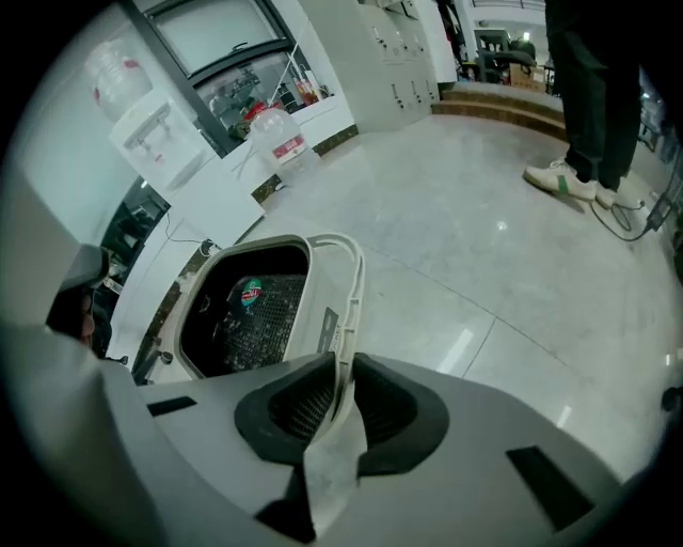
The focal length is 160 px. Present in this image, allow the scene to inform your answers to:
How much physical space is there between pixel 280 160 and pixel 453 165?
0.869 metres

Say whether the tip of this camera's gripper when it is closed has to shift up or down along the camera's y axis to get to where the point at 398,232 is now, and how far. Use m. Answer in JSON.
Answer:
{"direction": "up", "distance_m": 0.170}

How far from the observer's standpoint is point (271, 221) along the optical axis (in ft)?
2.492

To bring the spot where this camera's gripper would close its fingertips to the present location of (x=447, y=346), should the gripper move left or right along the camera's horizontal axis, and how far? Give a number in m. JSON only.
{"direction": "right", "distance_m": 0.193}

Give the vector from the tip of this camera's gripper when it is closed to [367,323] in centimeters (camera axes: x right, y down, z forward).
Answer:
(5.6, 4.7, 21.8)

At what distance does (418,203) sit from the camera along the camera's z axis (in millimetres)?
452

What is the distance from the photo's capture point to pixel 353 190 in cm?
62.3

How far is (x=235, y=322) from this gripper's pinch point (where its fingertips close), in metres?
0.236

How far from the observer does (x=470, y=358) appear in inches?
8.67

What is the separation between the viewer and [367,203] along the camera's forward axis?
539 mm

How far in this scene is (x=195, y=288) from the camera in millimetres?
236

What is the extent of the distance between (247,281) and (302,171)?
2.801ft

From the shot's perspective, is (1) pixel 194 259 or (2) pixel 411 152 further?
(1) pixel 194 259

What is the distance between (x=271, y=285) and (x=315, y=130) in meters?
1.319

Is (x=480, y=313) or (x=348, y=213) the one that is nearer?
(x=480, y=313)

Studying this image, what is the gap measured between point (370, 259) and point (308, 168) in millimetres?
816

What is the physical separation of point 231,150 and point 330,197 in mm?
990

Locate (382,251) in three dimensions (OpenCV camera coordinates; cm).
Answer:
(10.0, -6.1, 40.6)

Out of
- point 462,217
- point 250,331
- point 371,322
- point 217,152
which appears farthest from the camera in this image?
point 217,152

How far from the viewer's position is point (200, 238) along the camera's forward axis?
815mm

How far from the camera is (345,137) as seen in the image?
1129 mm

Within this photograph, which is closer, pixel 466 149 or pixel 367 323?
pixel 367 323

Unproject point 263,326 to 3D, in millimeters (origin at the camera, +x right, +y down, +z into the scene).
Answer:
(-123, 78, 225)

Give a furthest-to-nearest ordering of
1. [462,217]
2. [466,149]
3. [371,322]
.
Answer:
[466,149] → [462,217] → [371,322]

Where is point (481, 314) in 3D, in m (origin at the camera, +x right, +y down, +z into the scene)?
(0.263, 0.075, 0.247)

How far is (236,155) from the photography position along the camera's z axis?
0.748 m

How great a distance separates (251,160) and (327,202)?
69.2cm
